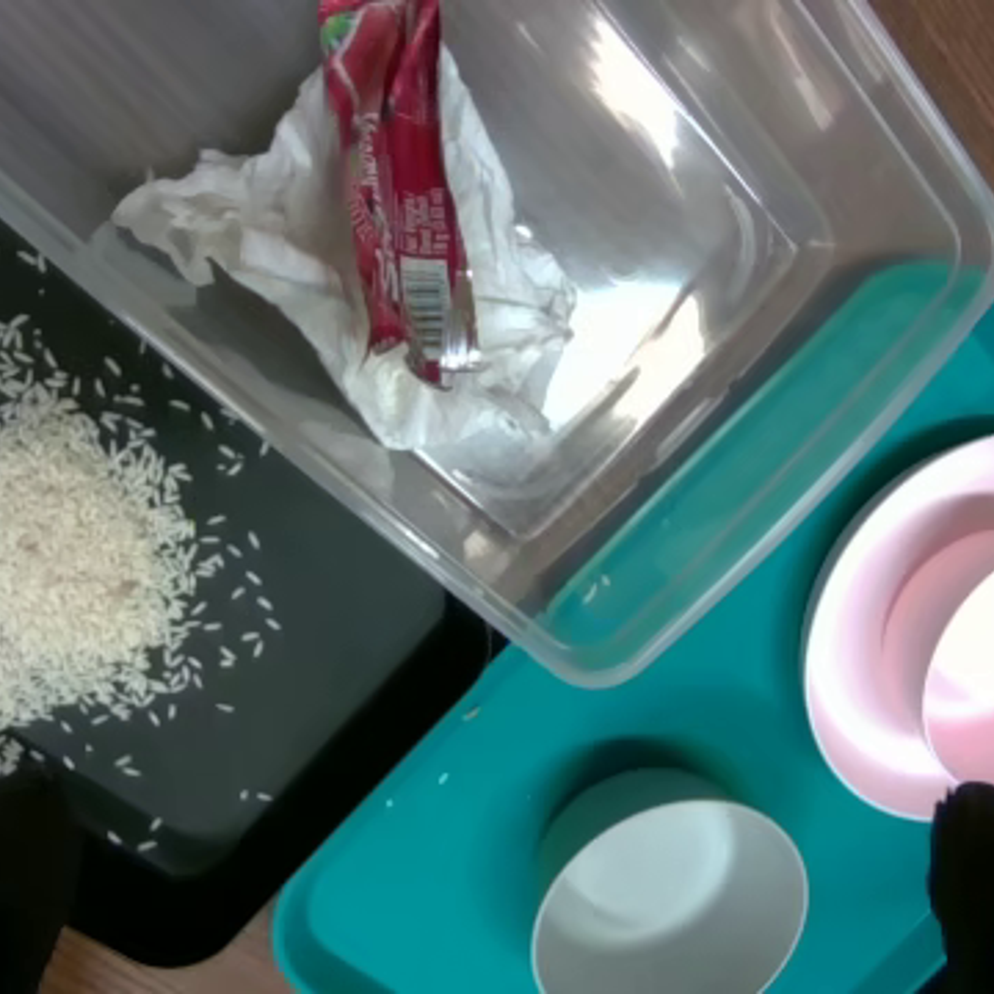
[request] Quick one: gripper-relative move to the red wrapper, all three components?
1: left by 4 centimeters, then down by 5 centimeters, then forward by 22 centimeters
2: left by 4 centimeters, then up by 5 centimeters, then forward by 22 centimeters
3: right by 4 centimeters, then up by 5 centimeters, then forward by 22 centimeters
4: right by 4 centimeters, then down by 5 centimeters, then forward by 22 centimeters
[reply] 2
